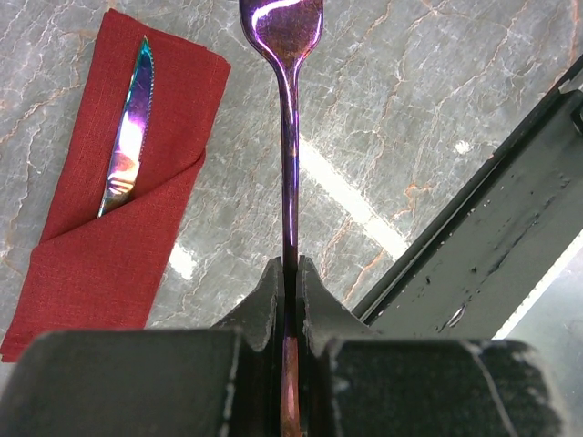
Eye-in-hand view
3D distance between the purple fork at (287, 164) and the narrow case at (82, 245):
20 cm.
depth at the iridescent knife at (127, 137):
26 cm.
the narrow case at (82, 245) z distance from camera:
24 cm.
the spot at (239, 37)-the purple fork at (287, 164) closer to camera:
The purple fork at (287, 164).
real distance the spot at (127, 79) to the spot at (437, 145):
27 cm.
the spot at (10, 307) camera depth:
26 cm.
